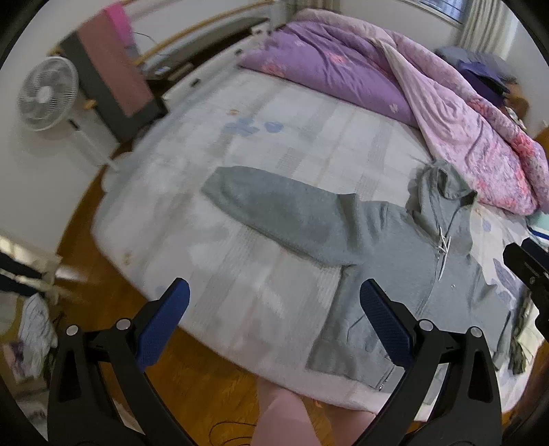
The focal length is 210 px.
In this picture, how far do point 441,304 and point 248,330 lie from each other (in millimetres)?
461

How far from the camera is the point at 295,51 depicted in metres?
0.662

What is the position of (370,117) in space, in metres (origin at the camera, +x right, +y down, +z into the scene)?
(0.334, -0.362, 0.602)

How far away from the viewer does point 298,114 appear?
607 mm

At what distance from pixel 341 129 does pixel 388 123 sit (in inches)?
7.87

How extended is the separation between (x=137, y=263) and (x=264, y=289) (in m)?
0.339

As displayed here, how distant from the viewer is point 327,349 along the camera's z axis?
0.360m

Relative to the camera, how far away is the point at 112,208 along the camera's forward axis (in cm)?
53.4

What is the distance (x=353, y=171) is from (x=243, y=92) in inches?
19.95

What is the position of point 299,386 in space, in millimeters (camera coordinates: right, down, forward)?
(55, 338, 340)

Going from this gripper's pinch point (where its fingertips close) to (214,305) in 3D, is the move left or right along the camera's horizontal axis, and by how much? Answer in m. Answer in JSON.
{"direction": "left", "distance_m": 0.122}

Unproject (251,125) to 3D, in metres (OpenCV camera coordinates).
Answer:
(-0.064, -0.297, 0.596)

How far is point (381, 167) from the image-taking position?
0.516 meters

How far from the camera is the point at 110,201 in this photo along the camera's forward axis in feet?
1.791

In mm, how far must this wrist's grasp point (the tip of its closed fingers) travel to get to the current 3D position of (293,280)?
311

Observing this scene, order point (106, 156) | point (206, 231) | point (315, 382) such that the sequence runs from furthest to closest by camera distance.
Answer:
point (106, 156), point (206, 231), point (315, 382)

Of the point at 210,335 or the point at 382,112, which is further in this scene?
the point at 382,112

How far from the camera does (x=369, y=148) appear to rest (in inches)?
21.46

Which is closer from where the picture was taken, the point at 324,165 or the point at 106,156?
the point at 324,165

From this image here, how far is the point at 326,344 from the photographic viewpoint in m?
0.364

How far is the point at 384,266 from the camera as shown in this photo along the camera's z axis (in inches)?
16.27

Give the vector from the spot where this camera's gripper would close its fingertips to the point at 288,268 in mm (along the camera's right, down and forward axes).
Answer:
(33, 60, 307)

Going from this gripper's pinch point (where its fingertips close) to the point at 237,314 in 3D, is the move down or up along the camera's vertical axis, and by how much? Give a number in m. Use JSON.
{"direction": "down", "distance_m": 0.153}

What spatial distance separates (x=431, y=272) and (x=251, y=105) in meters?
0.732

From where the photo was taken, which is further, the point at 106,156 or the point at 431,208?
the point at 106,156

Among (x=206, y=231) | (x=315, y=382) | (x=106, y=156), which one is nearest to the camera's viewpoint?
(x=315, y=382)

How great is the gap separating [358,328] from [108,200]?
79.7 cm
